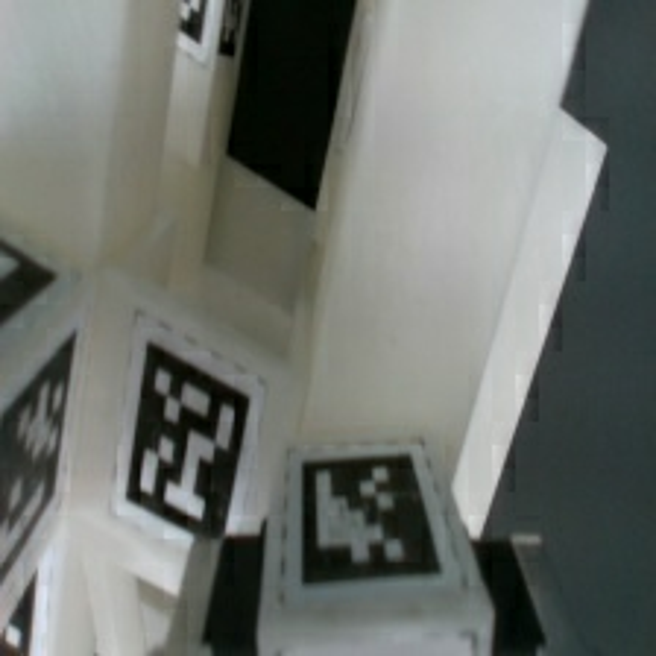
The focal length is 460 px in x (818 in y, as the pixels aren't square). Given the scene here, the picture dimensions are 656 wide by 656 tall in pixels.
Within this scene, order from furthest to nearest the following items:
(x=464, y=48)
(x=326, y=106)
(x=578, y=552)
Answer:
(x=578, y=552) → (x=326, y=106) → (x=464, y=48)

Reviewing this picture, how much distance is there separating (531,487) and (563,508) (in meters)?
0.016

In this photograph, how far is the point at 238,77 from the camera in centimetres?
17.5

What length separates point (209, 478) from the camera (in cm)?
9.3

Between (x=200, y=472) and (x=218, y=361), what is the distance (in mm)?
14

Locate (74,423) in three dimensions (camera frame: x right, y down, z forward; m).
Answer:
(-0.050, 0.011, 0.090)

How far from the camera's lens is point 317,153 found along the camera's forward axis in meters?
0.181

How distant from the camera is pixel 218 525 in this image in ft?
0.310

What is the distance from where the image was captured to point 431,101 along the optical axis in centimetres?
8.0

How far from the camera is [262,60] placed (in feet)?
0.575

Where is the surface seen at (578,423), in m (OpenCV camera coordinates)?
(0.107, 0.025, 0.203)

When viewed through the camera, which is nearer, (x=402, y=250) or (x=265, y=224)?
(x=402, y=250)

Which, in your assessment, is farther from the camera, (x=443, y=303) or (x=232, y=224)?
(x=232, y=224)

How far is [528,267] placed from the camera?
0.159 metres

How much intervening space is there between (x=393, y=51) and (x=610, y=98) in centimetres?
14.2

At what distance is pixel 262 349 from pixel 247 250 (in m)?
0.092

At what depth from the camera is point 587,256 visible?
0.190 metres

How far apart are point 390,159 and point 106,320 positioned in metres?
0.056

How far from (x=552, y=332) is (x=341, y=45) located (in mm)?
110

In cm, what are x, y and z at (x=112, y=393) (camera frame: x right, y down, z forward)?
(-4.3, 0.8, 9.1)

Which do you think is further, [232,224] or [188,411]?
[232,224]

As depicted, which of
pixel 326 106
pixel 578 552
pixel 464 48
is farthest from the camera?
pixel 578 552

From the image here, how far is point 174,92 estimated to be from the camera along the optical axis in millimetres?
148
